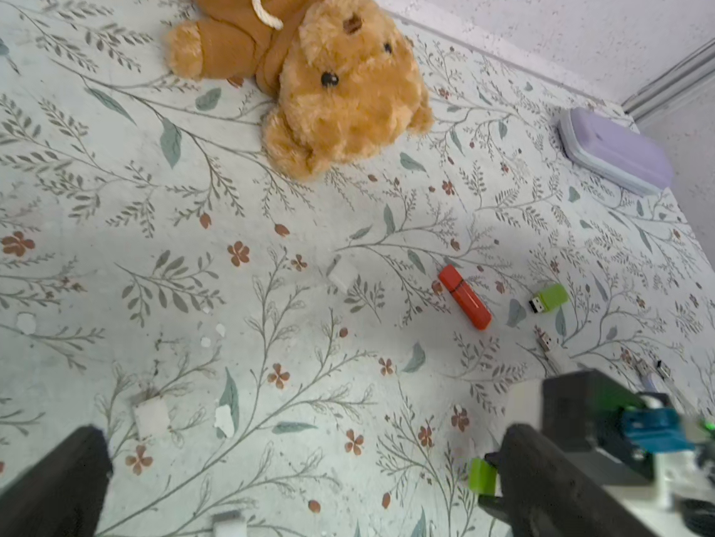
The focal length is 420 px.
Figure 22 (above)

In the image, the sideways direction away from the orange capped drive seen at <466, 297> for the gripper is left.
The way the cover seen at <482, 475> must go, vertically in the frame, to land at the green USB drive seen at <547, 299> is up.
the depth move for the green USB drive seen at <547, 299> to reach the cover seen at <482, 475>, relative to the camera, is closer
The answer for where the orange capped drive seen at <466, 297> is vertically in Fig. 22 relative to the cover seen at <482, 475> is up.
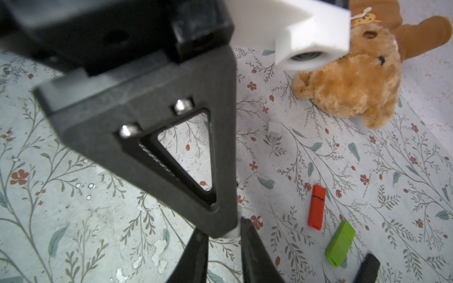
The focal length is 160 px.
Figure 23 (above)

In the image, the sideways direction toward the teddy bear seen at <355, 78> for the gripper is right.
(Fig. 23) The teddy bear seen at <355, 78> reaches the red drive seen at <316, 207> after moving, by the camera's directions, 5.0 cm left, 16.7 cm down and 0.6 cm forward.
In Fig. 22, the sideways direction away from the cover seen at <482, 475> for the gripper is left.
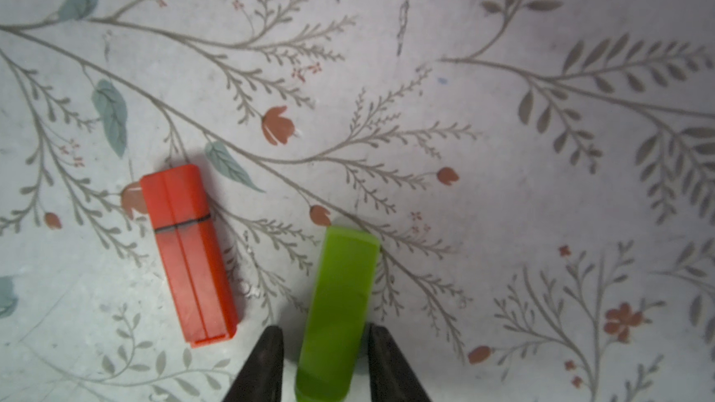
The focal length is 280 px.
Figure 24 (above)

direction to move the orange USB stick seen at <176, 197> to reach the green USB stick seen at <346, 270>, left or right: right
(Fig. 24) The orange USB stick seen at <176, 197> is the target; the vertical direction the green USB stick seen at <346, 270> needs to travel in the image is up.
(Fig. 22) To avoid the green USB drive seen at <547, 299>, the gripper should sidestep left.
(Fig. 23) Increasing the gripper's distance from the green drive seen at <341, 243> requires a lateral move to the left.
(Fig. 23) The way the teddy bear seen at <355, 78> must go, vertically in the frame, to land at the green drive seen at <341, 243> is down.
